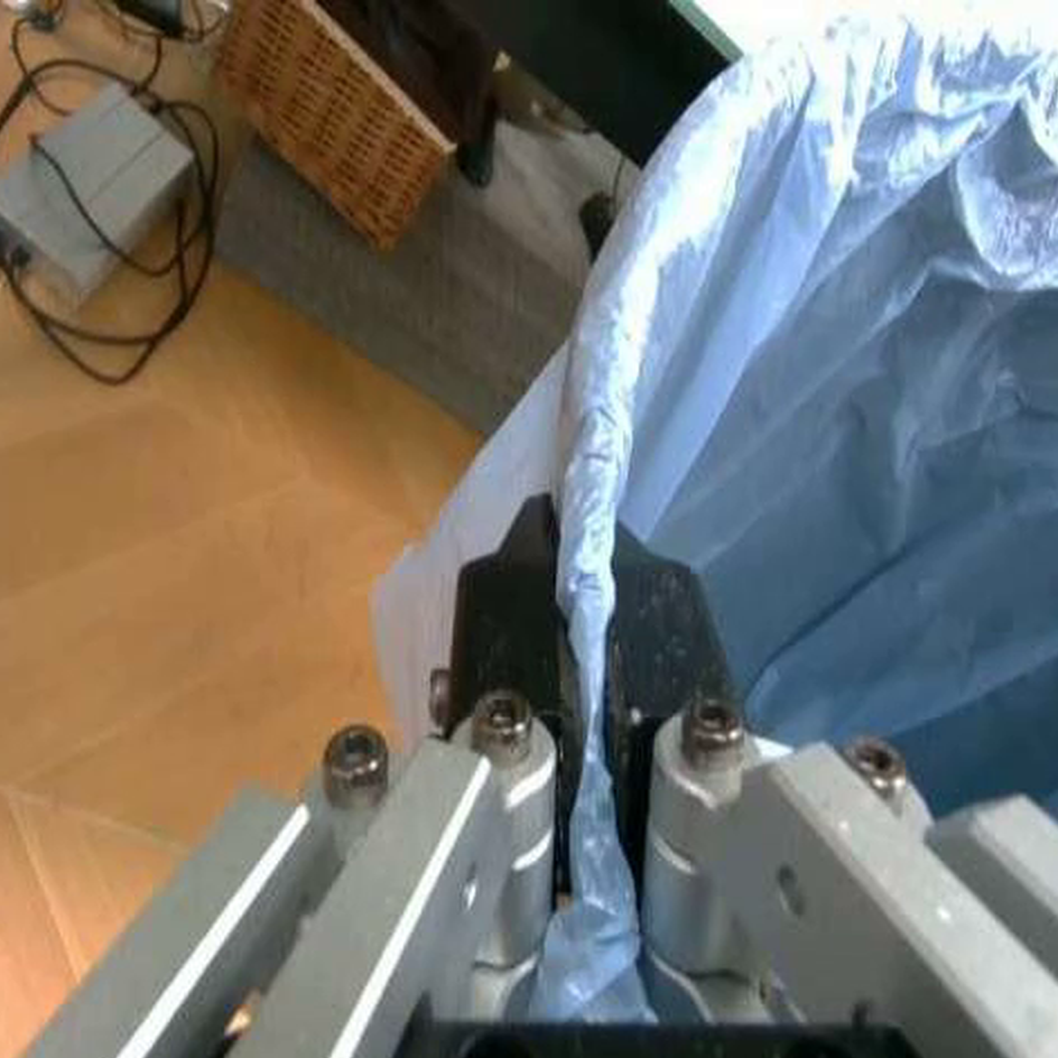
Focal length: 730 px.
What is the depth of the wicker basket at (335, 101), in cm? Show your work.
True size ~ 17.1 cm
Endpoints: (282, 155), (374, 63)
Size in the image = sqrt((374 - 282)**2 + (155 - 63)**2) = 130 px
Distance from the camera = focal length * true size / size in the image = 730 * 17.1 / 130 = 96.0 cm
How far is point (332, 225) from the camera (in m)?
1.005
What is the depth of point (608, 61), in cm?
22.0
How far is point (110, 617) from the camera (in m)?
0.775
